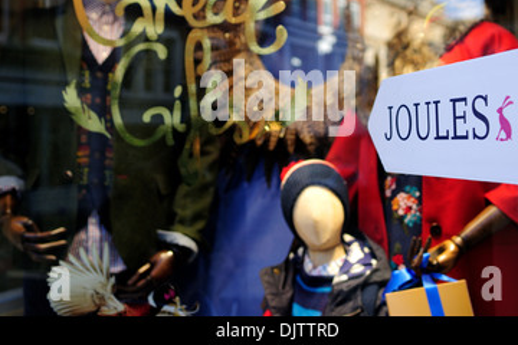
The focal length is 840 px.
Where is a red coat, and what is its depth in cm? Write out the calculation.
Location: (456, 200)
Edge pixels: (442, 56), (514, 312)
Apparent span = sqrt((514 - 442)^2 + (312 - 56)^2) = 266 px
Real span: about 65.4 cm
Depth = focal length * real span / apparent span = 840 * 65.4 / 266 = 206.5 cm
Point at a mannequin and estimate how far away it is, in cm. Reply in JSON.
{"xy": [74, 147], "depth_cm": 226.5}
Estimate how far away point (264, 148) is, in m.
2.19
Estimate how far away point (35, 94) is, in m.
2.31
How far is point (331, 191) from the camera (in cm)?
210.0
